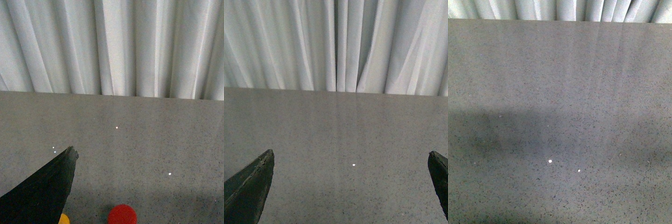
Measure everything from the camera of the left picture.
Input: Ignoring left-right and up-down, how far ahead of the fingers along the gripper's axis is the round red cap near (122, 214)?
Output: about 6.5 centimeters
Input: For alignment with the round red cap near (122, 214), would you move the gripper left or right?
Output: left
